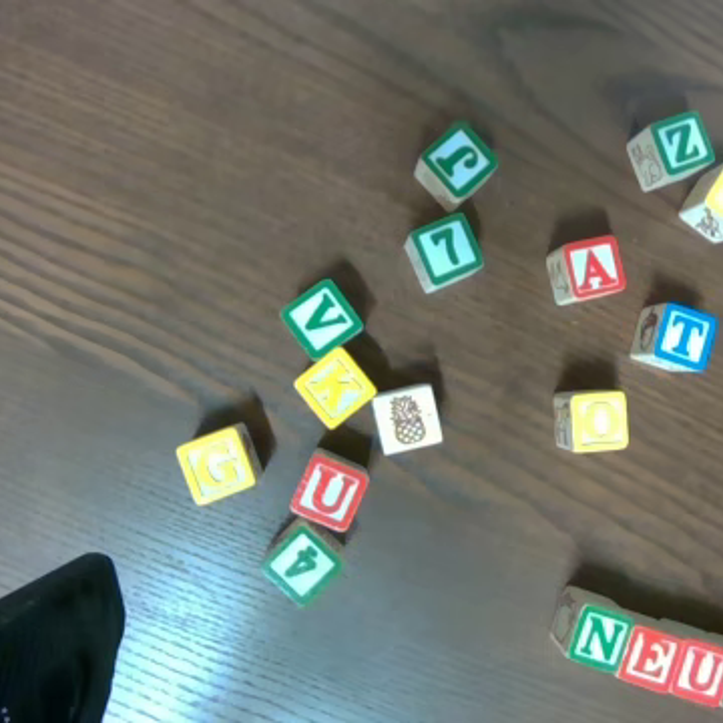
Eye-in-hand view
The yellow cube @ (217, 458) has a width of 3 cm.
Relative to the camera, the yellow-faced cube @ (334, 384) sits at a depth of 32 cm.
Edge to edge, the yellow-faced cube @ (334, 384) spans 3 cm.
